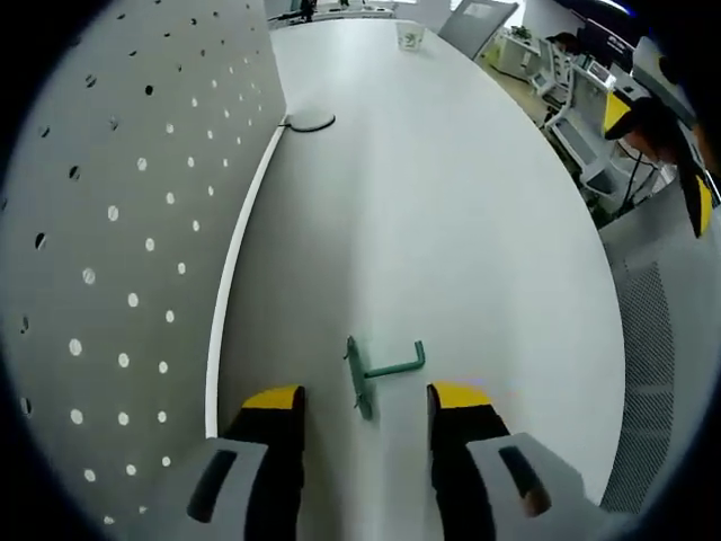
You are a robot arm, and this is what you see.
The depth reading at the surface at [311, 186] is 179 mm.
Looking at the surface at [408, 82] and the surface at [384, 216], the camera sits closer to the surface at [384, 216].
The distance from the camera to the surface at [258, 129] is 163 mm.
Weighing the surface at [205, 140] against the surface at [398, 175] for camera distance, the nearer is the surface at [205, 140].
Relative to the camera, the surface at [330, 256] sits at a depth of 155 mm.
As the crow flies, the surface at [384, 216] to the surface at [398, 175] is 46 mm.
